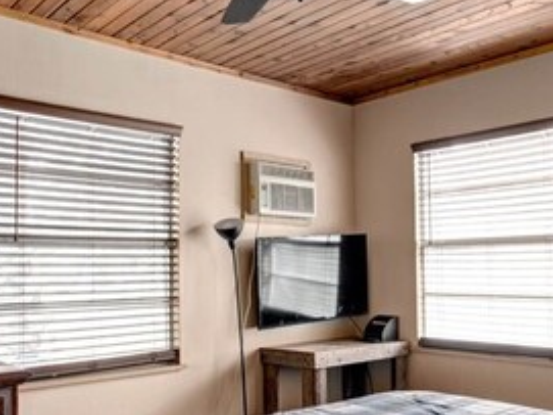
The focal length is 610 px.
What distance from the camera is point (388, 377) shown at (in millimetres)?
4135

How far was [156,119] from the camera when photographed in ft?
11.4

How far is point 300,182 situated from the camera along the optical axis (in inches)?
159

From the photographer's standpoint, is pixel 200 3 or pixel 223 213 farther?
pixel 223 213

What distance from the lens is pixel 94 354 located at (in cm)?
313

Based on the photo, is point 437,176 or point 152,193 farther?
point 437,176

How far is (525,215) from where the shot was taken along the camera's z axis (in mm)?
3667

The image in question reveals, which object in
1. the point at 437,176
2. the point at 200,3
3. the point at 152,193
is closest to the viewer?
the point at 200,3

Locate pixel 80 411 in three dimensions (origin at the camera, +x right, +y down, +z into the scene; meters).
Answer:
(-1.00, 1.04, 2.99)

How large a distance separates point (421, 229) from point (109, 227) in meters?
2.10

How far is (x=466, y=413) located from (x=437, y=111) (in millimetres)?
2177

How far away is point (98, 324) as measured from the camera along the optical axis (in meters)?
3.16

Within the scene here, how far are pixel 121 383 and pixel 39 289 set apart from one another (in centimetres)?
66

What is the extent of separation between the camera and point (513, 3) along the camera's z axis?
3.03 meters

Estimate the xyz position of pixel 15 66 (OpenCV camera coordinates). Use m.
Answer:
(-1.26, -0.66, 2.97)

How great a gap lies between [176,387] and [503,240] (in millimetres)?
2159

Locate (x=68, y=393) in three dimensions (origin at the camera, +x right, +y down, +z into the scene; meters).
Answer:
(-1.05, 0.94, 2.96)

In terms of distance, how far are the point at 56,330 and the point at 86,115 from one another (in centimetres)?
111

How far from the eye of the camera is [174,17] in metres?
3.08

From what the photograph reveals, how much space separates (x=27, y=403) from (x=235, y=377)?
1.28 meters

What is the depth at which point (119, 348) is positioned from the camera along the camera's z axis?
3225mm

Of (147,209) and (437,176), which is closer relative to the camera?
(147,209)

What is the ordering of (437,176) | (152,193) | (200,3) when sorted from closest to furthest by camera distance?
(200,3) < (152,193) < (437,176)
